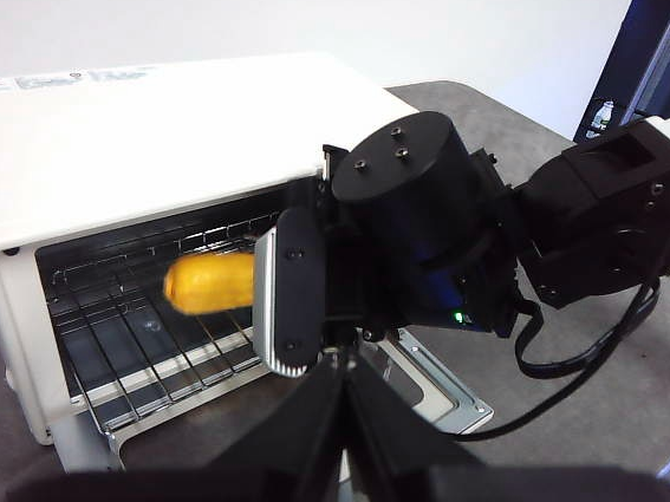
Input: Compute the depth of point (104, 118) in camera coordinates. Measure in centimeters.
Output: 38.0 cm
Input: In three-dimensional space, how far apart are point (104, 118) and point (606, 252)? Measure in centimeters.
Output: 32.9 cm
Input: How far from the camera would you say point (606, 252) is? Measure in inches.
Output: 9.7 in
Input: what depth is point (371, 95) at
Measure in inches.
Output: 18.9 in
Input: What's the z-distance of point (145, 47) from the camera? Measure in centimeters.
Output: 73.6 cm
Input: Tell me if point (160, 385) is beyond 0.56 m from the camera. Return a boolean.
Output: false
